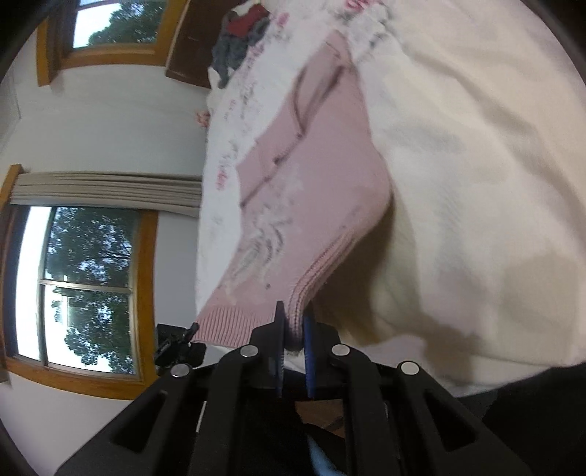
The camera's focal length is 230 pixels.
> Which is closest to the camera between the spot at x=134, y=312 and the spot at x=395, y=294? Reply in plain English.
The spot at x=395, y=294, by the look of it.
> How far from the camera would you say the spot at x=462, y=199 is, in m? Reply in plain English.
The depth is 0.13 metres.
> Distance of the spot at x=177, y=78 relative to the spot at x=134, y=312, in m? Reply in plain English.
Around 2.01 metres, point to point.
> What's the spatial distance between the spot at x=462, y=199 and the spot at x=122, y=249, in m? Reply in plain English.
My estimate is 1.88 metres.
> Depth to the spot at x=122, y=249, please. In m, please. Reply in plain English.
It's 1.35 metres away.
